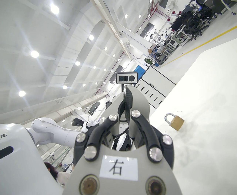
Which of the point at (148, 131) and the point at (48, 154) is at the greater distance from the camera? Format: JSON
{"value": "point at (48, 154)"}
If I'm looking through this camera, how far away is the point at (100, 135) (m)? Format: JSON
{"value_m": 0.08}
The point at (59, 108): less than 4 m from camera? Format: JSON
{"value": false}
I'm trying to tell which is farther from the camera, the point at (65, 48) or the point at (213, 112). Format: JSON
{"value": "point at (65, 48)"}
